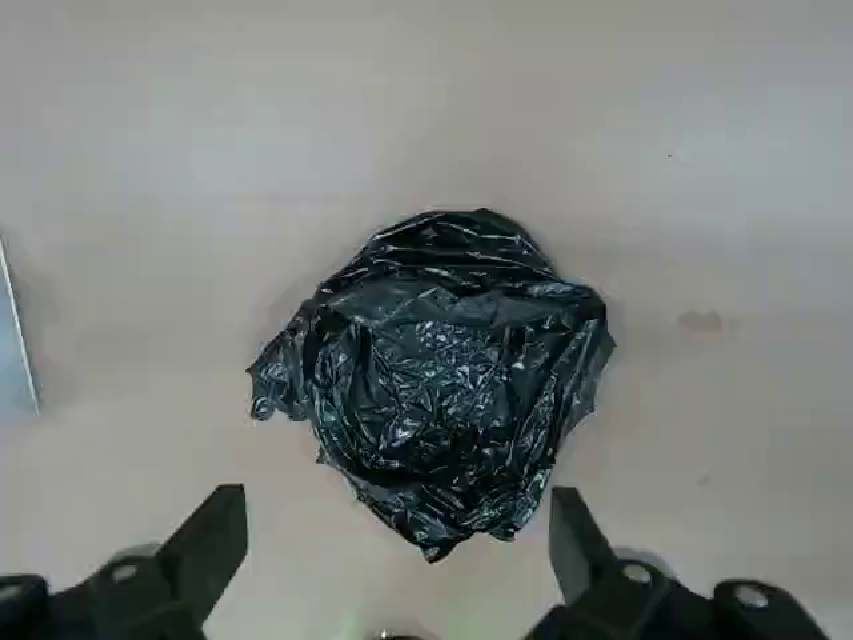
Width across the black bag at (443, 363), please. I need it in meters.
Maybe 0.326 m.
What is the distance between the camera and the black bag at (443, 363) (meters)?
Roughly 0.602 m from the viewpoint.
